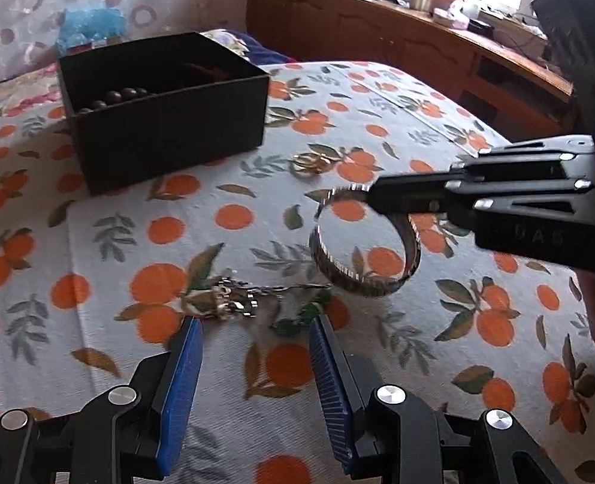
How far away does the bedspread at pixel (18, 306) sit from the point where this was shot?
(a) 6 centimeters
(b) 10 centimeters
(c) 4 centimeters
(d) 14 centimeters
(d)
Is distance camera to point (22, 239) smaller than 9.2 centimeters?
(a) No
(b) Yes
(a)
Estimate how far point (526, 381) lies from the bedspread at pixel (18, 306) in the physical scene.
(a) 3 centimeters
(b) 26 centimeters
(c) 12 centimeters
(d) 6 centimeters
(b)
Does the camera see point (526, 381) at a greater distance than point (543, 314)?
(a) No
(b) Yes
(a)
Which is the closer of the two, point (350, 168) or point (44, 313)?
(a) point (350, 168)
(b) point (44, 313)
(b)
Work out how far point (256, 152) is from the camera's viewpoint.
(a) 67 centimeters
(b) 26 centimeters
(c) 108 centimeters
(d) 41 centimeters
(b)
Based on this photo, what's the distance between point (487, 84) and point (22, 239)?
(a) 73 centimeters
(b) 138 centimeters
(b)
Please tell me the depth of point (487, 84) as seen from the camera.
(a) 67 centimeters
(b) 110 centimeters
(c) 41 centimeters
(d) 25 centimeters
(b)
